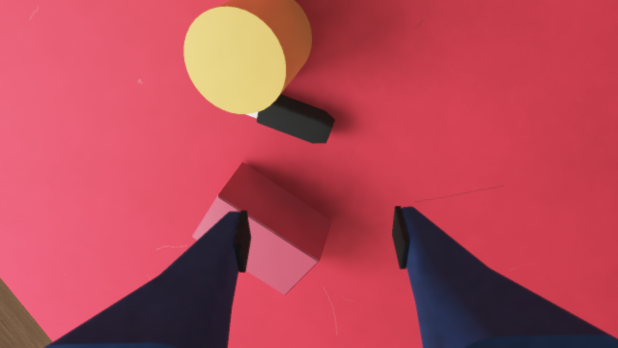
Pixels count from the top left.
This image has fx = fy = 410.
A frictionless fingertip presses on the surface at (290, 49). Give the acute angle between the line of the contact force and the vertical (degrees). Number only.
90

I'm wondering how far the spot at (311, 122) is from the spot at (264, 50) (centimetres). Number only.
5.2

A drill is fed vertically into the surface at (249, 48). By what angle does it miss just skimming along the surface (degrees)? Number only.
90

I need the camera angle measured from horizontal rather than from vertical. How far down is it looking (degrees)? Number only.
55

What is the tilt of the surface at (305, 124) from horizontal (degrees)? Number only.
0

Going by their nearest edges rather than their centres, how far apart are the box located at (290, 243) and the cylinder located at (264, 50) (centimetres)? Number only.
5.2

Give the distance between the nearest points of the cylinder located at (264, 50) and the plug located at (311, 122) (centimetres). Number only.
0.4

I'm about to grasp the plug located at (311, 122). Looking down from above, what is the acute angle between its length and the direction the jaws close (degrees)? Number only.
18

